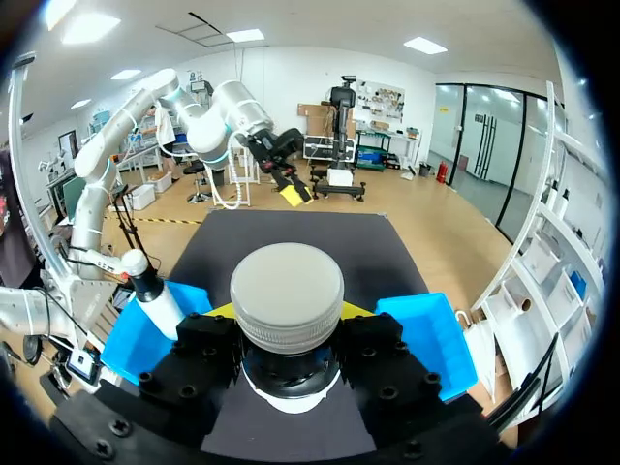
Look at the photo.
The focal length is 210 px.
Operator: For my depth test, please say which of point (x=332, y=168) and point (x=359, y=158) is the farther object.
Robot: point (x=359, y=158)
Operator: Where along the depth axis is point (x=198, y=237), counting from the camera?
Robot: 0.60 metres
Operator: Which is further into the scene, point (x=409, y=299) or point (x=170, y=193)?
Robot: point (x=170, y=193)
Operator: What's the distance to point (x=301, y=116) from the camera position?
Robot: 3.81 metres
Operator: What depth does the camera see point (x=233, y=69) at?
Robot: 3.15 metres
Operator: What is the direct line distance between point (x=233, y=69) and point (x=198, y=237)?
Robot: 4.29 metres
